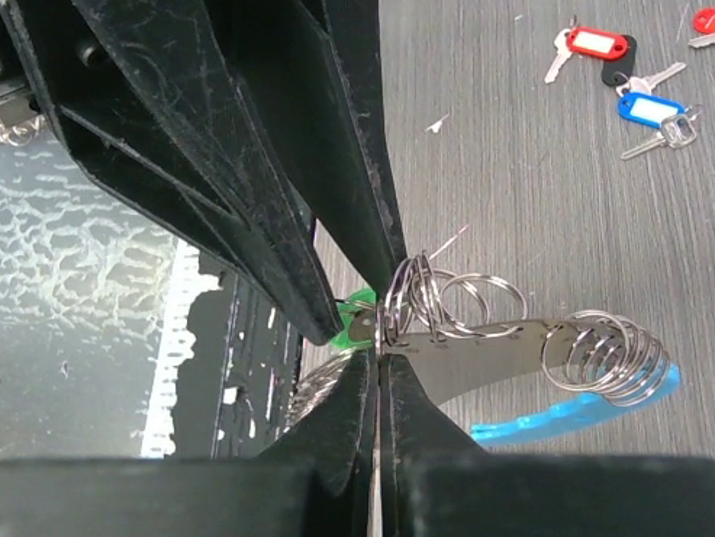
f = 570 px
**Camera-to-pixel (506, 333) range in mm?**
140

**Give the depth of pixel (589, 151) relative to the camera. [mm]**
425

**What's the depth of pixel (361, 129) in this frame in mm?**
126

